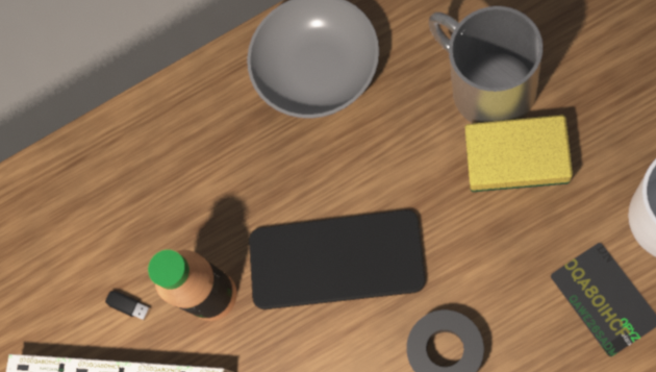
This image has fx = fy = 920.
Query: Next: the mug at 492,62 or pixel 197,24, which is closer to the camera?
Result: The mug at 492,62 is the nearer one.
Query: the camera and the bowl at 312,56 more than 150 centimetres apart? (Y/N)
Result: N
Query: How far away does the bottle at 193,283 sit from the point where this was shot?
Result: The depth is 74.0 centimetres.
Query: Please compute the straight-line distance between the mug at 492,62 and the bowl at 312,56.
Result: 17.1 centimetres
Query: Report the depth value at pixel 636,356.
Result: Estimated at 76.6 centimetres.
